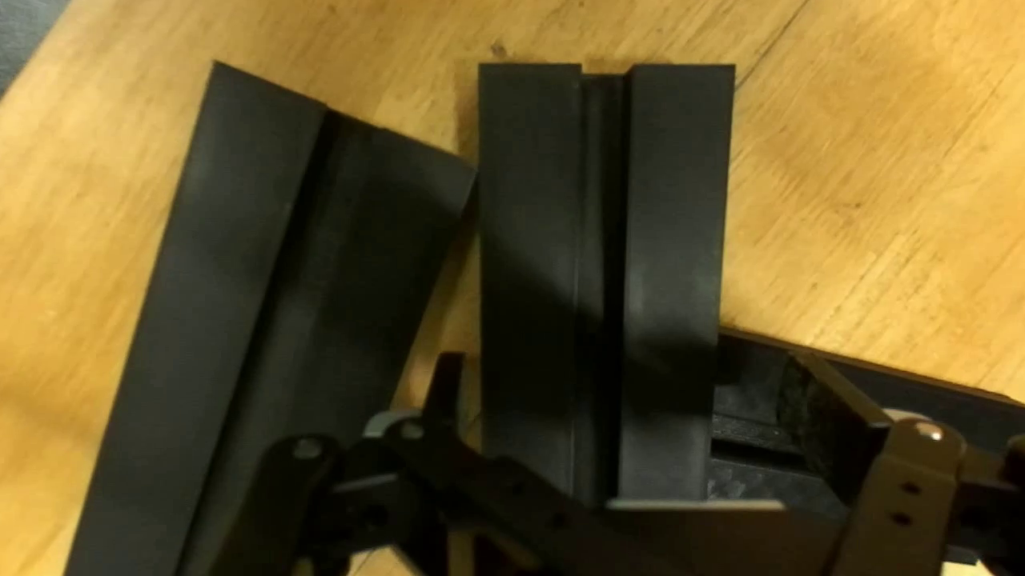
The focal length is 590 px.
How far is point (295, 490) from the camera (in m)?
0.10
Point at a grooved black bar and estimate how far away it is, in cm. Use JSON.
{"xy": [681, 94], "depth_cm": 14.1}
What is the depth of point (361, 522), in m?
0.11
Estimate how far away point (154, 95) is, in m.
0.14
